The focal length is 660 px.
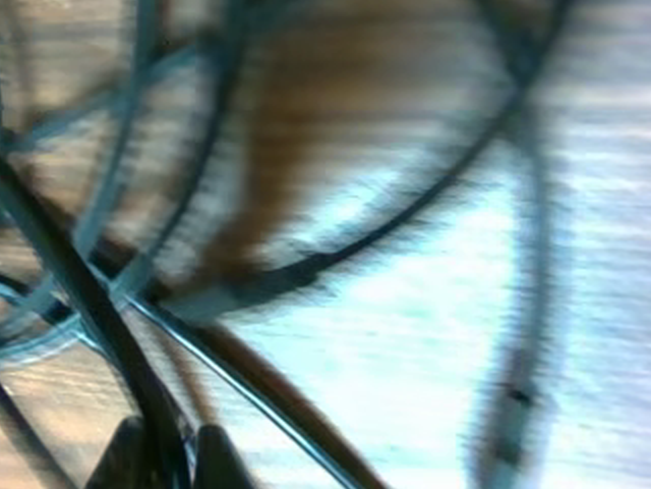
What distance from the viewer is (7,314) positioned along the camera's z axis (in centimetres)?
13.8

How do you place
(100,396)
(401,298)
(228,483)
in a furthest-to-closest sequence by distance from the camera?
(100,396) > (401,298) > (228,483)

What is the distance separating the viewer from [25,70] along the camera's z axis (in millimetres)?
107

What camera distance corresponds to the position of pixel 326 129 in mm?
107

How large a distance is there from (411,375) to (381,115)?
0.175 feet

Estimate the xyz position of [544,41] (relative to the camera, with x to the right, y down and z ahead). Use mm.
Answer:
(29, -28, 97)

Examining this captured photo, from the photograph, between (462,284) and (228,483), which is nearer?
(228,483)

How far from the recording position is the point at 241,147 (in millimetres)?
111

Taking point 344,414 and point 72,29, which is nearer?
point 72,29

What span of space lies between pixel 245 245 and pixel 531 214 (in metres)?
0.048

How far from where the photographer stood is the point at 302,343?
132mm

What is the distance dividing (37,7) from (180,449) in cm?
7.3

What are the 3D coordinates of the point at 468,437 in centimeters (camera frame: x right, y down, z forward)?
(2.7, 3.8, 14.0)

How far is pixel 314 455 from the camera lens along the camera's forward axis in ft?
0.482

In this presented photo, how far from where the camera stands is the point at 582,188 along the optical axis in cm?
10.8

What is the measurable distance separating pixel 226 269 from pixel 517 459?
68mm

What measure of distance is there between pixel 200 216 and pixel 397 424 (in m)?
0.059

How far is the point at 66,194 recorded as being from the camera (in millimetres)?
120

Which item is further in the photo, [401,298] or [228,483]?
[401,298]

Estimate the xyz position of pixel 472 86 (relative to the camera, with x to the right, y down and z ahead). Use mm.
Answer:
(21, -23, 101)

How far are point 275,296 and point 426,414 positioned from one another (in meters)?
0.039

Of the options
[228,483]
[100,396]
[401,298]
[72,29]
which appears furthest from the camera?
[100,396]

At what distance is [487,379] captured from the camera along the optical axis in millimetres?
131
